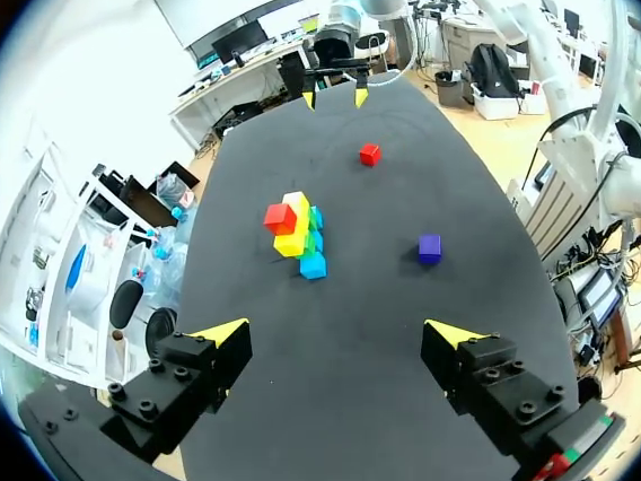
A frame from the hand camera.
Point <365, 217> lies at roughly 0.395 metres from the camera.
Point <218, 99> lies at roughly 2.768 metres from the camera.
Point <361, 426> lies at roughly 0.234 metres from the camera.
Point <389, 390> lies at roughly 0.249 metres from the camera.
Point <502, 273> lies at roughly 0.262 metres from the camera.
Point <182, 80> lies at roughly 2.283 metres from the camera.
